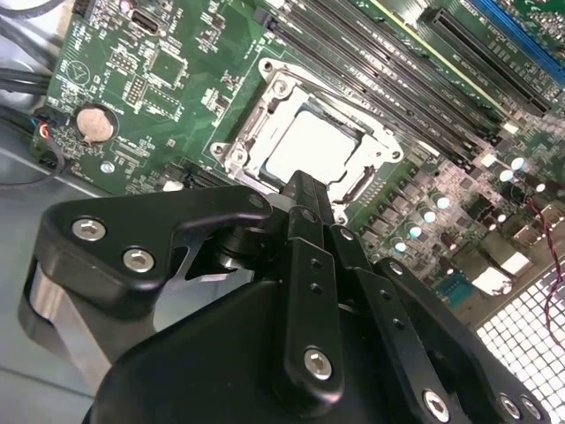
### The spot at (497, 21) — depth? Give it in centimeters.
18.1

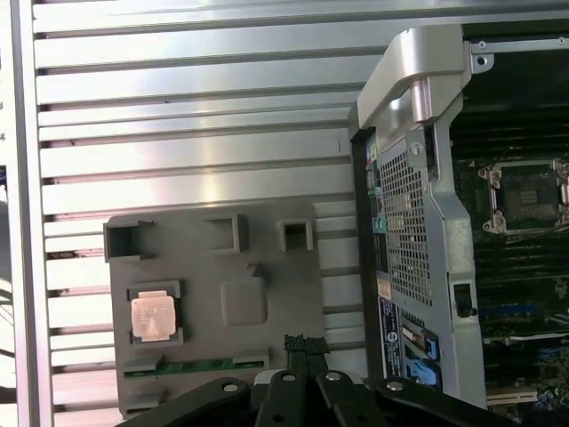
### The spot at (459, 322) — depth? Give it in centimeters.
20.7

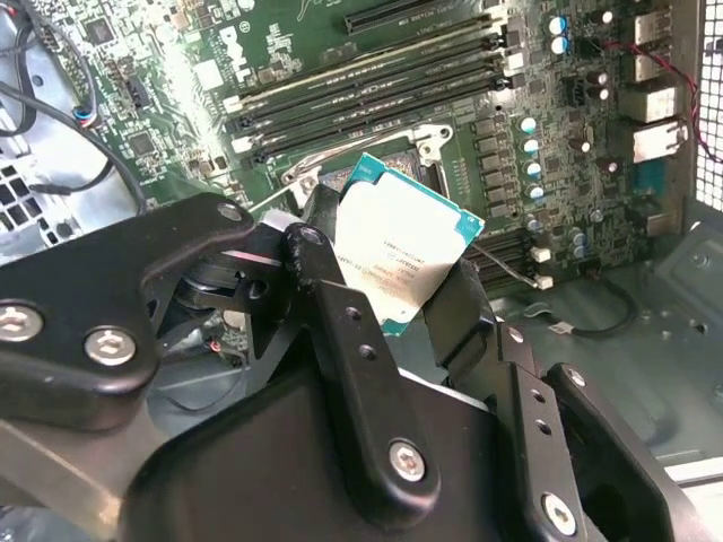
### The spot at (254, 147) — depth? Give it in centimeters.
25.3

